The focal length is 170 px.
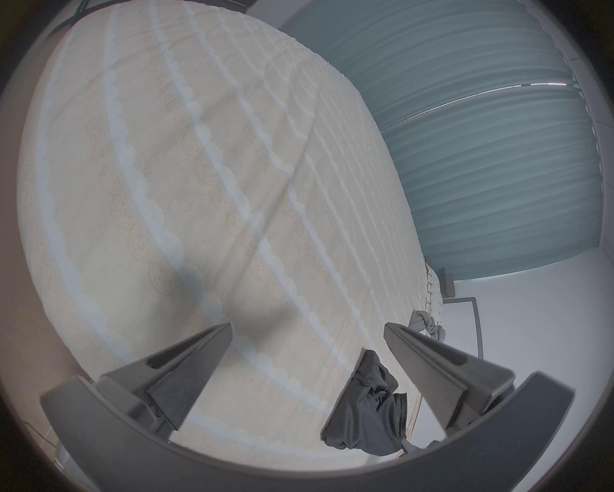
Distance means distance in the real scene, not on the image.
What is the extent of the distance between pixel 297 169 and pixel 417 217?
63.46 inches

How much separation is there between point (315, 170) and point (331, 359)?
28.9 cm

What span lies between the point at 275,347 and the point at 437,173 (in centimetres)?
165.6

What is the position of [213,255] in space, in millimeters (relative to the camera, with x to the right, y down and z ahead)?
(-77, 8, 126)

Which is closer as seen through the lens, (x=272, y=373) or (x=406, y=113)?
(x=272, y=373)

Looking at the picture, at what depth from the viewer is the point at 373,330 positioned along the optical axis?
1.036 ft

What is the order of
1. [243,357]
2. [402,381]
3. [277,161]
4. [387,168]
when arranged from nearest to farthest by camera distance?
1. [243,357]
2. [277,161]
3. [402,381]
4. [387,168]

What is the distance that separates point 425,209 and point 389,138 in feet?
2.35

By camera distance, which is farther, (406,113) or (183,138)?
(406,113)

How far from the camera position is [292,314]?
175mm

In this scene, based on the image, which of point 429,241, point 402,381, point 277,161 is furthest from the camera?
point 429,241

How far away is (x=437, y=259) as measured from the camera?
1.48 meters

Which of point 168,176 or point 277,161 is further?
point 277,161

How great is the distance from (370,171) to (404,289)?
43.8 cm

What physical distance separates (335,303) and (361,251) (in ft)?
0.44

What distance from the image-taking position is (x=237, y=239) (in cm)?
14.4

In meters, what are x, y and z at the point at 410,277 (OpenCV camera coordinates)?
(0.474, 0.142, 0.679)

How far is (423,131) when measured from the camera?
100.0 cm

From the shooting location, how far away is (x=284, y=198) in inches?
7.64

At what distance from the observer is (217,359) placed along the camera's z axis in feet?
0.23

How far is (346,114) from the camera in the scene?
0.46 metres

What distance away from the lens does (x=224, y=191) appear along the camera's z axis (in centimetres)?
14.0

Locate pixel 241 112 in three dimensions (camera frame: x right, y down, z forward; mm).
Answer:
(-79, -164, 161)
